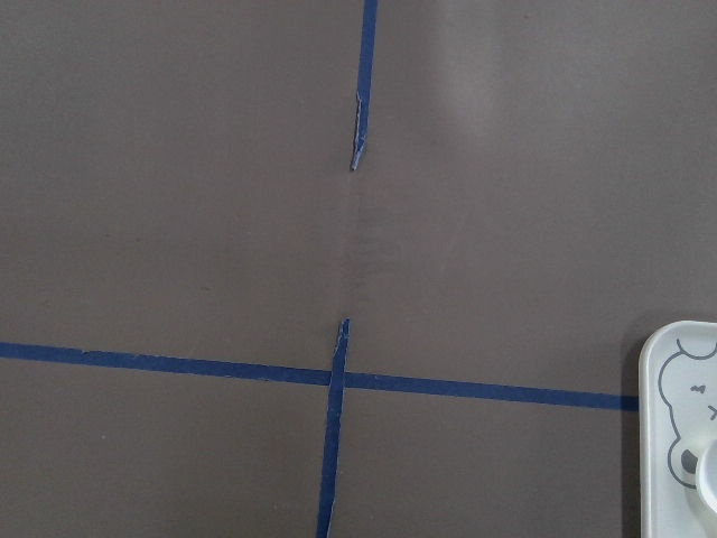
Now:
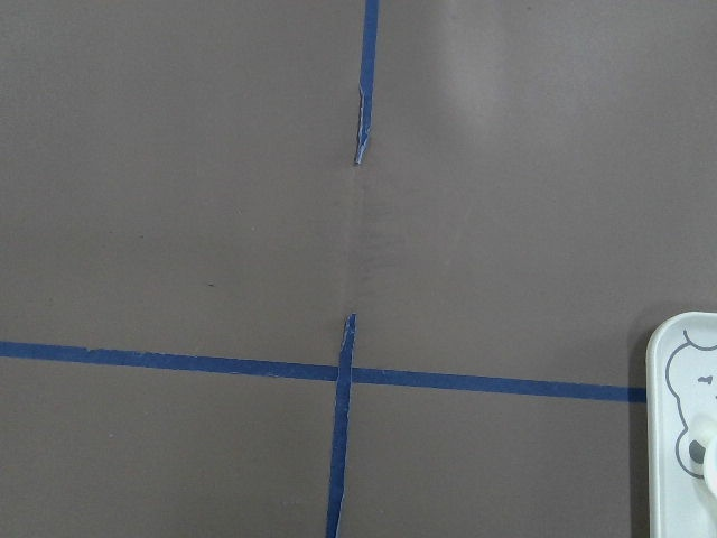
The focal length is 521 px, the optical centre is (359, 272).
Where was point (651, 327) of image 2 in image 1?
[644, 336]
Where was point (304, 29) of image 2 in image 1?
[302, 36]
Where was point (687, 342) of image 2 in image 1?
[680, 351]
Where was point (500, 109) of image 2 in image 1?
[496, 117]
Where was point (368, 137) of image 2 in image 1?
[364, 143]
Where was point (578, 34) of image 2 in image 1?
[575, 43]
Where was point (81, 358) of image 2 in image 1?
[75, 359]
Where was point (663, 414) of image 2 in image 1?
[656, 423]
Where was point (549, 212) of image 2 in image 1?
[544, 220]
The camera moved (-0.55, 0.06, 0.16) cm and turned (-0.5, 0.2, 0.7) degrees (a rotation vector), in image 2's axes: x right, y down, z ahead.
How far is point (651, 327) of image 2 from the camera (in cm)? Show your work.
In image 1: (644, 336)
Lens distortion: small
Without the rotation = (644, 336) rotated by (0.5, -0.2, -0.7) degrees = (642, 328)
Shift in x = 642 - 651 = -9 px, too small to triangulate
Depth: about 36.3 cm
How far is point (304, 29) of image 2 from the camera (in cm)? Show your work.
In image 1: (302, 36)
Lens distortion: small
Without the rotation = (302, 36) rotated by (0.5, -0.2, -0.7) degrees = (297, 31)
Shift in x = 297 - 304 = -7 px, too small to triangulate
Depth: about 38.5 cm
